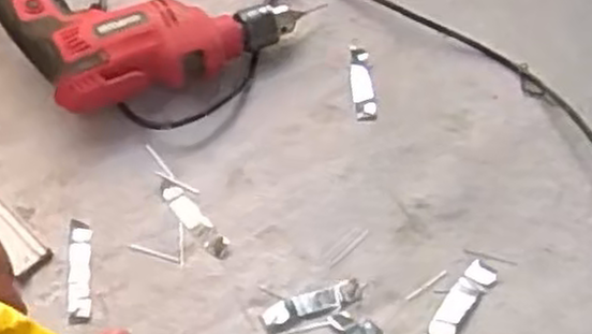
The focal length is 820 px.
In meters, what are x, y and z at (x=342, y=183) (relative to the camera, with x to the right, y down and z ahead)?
(0.041, 0.014, 0.720)

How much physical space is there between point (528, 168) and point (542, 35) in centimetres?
15.3

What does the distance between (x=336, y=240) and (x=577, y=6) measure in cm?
36.6

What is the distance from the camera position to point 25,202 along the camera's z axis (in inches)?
27.61

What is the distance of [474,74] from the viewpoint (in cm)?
78.2

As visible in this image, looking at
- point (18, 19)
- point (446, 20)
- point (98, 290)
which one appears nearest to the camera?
point (98, 290)

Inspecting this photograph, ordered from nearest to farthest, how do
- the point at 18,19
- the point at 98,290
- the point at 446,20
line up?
the point at 98,290
the point at 18,19
the point at 446,20

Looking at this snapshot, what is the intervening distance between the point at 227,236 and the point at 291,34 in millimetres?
221

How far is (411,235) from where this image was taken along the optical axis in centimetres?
69.8

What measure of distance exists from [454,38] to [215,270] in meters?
0.332

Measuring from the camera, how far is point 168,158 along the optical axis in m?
0.730

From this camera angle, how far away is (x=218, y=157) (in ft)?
2.384

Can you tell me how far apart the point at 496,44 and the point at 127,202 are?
38.3cm

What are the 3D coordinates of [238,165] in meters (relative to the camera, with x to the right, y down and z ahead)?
(-0.050, -0.001, 0.720)

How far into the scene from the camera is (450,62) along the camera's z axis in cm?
78.9

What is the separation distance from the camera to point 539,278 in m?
0.675

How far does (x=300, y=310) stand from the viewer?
0.652 metres

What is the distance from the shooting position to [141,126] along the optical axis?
2.424 ft

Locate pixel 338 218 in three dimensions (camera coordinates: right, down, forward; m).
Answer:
(0.036, 0.044, 0.700)

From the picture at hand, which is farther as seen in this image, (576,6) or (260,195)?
(576,6)

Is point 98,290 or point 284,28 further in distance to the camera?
point 284,28

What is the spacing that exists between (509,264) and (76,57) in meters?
0.409
